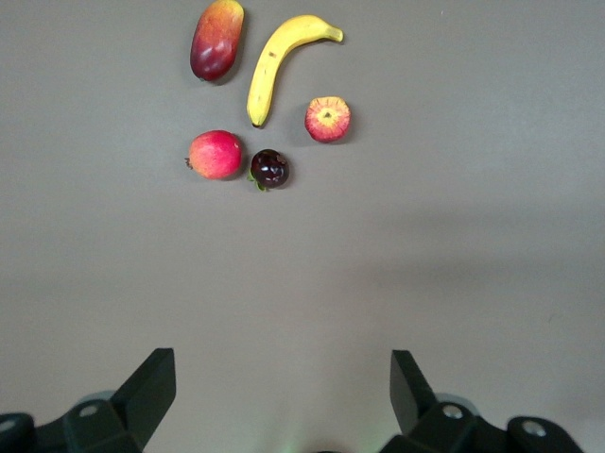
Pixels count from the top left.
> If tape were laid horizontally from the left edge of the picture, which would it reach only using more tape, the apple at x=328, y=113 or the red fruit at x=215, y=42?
The apple.
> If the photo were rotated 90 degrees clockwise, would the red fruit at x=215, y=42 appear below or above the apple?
Above.
